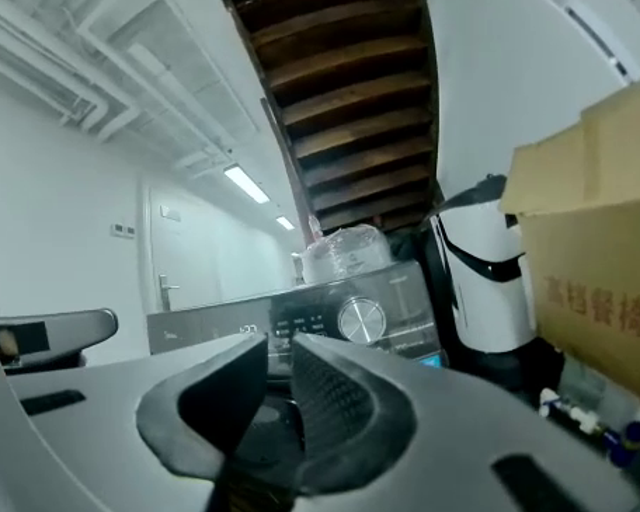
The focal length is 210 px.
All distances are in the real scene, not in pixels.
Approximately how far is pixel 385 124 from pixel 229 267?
7.857 feet

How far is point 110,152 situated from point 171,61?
0.878 metres

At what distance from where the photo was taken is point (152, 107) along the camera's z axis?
1.154 meters

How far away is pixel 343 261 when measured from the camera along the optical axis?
119.2cm

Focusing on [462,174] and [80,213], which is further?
[462,174]

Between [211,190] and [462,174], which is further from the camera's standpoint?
[211,190]

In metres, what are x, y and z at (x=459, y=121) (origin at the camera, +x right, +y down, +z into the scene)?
(1.083, -0.948, 1.295)

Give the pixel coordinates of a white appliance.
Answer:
(487, 271)

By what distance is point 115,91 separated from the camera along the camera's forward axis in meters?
0.700

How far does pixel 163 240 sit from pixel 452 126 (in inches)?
102.83

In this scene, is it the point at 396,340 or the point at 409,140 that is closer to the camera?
the point at 396,340

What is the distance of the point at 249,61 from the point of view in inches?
40.61

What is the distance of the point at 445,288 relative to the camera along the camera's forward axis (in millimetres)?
1274

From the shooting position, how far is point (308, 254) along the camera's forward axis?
4.147ft

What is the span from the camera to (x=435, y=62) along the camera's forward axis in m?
1.075

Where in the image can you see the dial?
(361, 319)

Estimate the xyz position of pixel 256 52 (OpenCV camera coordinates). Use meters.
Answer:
(-0.330, -1.222, 0.896)

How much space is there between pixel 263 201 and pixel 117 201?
2213 mm

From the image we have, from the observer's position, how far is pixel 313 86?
118.0cm
